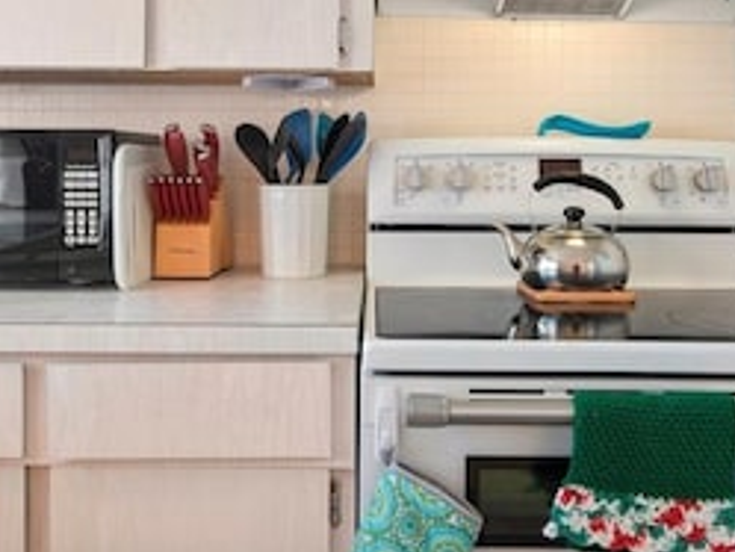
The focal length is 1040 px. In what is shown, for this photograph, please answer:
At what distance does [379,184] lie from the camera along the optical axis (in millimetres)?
2113

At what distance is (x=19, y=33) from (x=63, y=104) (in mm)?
345

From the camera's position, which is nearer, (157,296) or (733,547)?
(733,547)

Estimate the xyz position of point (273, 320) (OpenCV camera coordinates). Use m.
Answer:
(-0.14, 0.06, 1.61)

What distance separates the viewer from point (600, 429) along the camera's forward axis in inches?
56.7

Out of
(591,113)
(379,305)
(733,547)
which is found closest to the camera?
(733,547)

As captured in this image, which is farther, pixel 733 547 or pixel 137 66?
pixel 137 66

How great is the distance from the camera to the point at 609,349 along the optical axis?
1502 mm

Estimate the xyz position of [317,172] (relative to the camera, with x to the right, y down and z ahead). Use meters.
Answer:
(-0.10, -0.22, 2.14)

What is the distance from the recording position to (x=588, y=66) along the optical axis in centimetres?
225

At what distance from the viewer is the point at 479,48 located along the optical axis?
2.24m

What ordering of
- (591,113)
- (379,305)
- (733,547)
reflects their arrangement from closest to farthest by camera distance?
(733,547) → (379,305) → (591,113)

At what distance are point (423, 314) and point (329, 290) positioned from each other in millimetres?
278

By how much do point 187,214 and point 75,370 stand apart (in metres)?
0.54

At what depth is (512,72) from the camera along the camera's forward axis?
2.25 meters

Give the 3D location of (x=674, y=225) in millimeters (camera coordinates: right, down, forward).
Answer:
(620, -105, 2105)

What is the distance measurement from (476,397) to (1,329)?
71 centimetres

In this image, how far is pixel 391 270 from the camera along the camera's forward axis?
2.11 meters

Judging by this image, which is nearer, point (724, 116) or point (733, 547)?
point (733, 547)

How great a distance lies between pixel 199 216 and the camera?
6.77ft

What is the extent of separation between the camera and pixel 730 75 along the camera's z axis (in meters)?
2.26

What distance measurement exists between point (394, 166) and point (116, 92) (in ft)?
2.10

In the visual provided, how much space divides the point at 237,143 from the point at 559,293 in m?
0.77
